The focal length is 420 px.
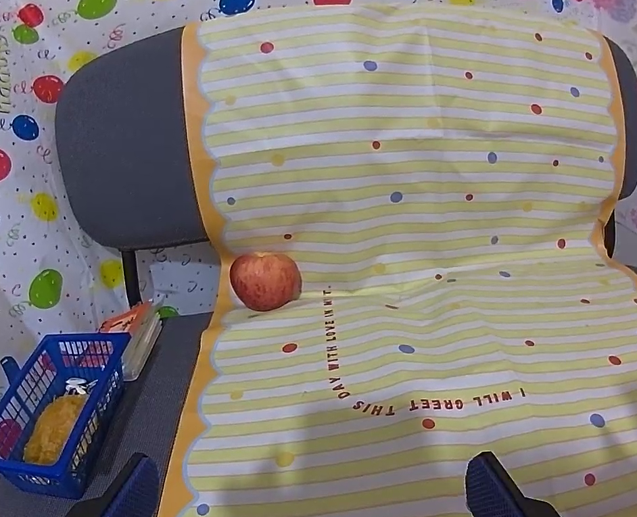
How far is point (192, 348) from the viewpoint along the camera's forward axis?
43.5 centimetres

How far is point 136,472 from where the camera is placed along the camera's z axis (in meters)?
0.089

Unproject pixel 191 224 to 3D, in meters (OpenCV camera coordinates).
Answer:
(-0.152, -0.045, 0.492)

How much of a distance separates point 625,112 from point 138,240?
697 millimetres

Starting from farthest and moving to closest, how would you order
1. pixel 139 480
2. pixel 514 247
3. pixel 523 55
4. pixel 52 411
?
1. pixel 514 247
2. pixel 523 55
3. pixel 52 411
4. pixel 139 480

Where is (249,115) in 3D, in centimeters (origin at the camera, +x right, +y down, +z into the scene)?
(-7.5, -16.5, 45.3)

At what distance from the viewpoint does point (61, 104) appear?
1.480ft

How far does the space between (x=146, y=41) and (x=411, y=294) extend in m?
0.463

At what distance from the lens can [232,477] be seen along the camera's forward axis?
27.4 cm

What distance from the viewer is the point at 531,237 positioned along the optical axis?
54.1 centimetres

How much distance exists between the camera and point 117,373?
360 millimetres

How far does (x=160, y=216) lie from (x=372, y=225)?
25.6 cm

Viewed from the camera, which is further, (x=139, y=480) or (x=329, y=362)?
(x=329, y=362)

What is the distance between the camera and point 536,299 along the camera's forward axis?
0.445m

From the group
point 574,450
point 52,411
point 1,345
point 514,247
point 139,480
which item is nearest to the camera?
point 139,480

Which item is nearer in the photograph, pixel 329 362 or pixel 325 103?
pixel 329 362

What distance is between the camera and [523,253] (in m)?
0.544

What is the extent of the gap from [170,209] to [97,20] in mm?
296

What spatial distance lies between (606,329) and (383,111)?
13.57 inches

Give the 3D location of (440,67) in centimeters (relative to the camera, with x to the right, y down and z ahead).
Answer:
(14.2, -23.5, 44.9)

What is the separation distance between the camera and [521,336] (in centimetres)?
38.0

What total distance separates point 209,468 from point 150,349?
19.6 cm

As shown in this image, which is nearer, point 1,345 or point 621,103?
point 1,345
